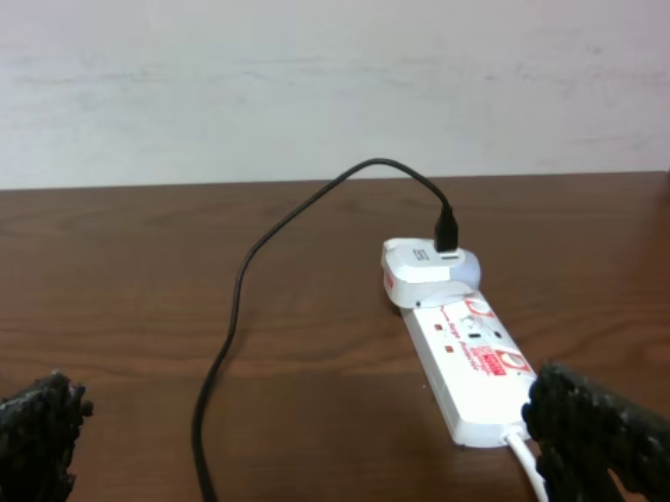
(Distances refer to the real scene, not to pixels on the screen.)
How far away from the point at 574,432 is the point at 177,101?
1.856 ft

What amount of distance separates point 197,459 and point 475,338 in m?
0.199

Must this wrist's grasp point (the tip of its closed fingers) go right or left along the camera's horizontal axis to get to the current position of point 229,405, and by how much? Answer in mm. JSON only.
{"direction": "left", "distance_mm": 61}

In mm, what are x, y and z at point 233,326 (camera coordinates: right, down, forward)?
(-81, 61, 357)

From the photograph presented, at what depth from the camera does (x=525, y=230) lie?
518 mm

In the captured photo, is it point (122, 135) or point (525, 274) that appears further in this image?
point (122, 135)

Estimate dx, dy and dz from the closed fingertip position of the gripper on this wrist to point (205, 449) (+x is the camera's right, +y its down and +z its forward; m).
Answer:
(-0.069, 0.086, 0.173)

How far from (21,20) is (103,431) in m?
0.479

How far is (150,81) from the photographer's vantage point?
0.532m

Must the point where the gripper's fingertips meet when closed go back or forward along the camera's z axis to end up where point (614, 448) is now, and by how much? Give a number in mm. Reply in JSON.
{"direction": "back", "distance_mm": 19}

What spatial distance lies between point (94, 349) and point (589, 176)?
65.6cm

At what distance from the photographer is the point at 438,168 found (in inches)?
25.23

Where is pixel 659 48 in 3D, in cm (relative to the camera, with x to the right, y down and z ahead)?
(39.6, -24.9, 59.1)

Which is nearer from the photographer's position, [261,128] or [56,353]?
[56,353]

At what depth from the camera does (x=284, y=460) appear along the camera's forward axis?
26.5 centimetres

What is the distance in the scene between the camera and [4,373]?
1.009ft

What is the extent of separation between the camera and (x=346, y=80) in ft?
1.844

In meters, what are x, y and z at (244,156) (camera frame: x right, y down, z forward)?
(-0.121, -0.126, 0.597)

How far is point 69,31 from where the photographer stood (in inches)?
19.33

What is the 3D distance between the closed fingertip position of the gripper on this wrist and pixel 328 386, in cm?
22.8

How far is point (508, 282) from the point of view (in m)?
0.432

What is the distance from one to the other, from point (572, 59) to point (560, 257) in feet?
0.911

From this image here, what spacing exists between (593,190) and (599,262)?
0.633 feet

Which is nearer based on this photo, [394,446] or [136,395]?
[394,446]

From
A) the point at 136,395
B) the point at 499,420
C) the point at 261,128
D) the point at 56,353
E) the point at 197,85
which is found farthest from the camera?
the point at 261,128

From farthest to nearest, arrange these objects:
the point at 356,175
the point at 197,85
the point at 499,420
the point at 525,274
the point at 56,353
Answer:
the point at 356,175
the point at 197,85
the point at 525,274
the point at 56,353
the point at 499,420

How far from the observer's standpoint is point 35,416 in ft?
0.247
